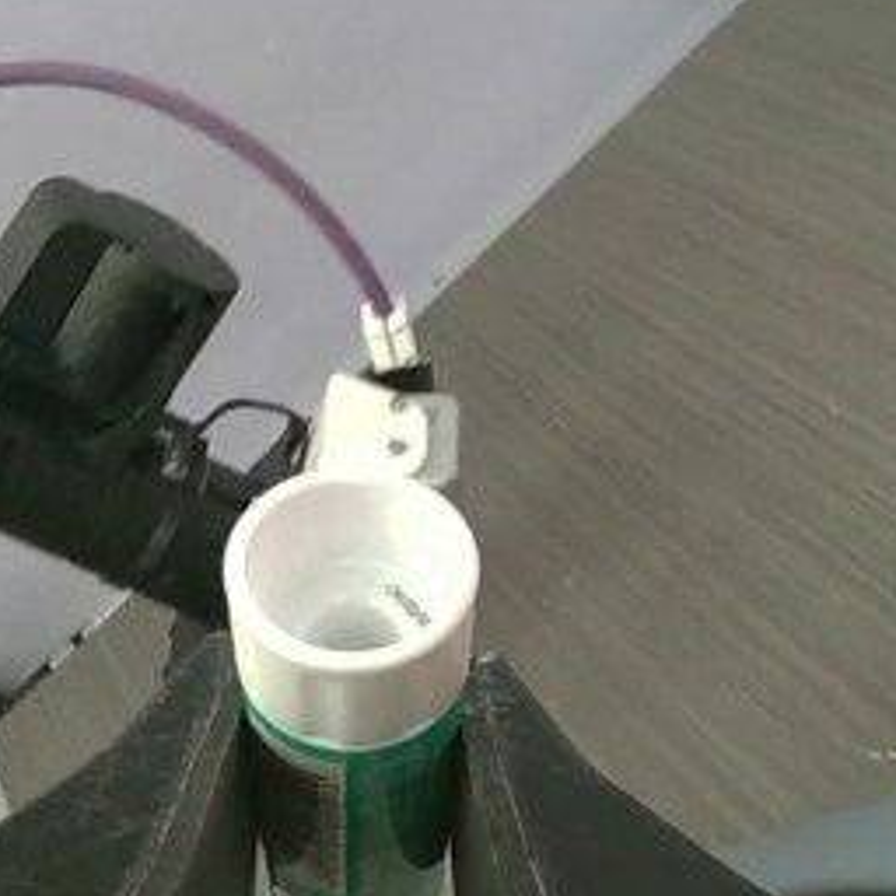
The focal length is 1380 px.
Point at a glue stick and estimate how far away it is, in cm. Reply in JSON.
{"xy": [355, 568], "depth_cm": 11.4}
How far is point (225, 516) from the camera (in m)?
0.480
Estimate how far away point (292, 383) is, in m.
0.915
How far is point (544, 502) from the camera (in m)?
0.702
